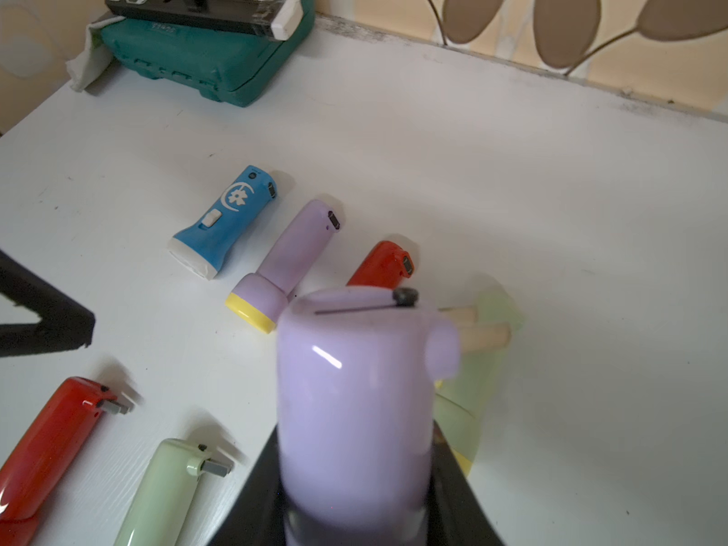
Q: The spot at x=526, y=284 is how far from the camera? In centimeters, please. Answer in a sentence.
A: The camera sees the spot at x=526, y=284 at a depth of 26.9 cm.
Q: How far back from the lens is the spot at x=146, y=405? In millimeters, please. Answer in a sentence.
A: Relative to the camera, the spot at x=146, y=405 sits at a depth of 259 mm.
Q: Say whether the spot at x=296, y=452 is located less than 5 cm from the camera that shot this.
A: No
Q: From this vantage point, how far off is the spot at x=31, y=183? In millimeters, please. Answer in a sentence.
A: The camera is separated from the spot at x=31, y=183 by 375 mm.
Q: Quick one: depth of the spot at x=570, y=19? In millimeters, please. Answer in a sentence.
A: Looking through the camera, the spot at x=570, y=19 is about 344 mm away.
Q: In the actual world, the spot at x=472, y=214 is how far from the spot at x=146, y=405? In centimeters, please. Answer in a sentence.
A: A string stretched from the spot at x=472, y=214 to the spot at x=146, y=405 would measure 33.6 cm.
